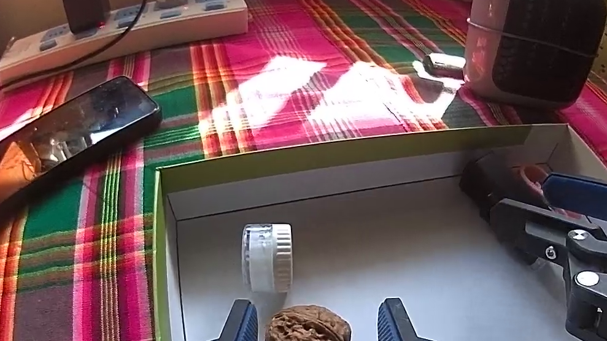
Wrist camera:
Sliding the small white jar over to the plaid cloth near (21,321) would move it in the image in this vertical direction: down.
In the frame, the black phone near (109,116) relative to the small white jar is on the left.
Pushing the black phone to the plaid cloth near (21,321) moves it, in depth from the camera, closer
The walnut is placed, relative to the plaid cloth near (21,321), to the right in this shot.
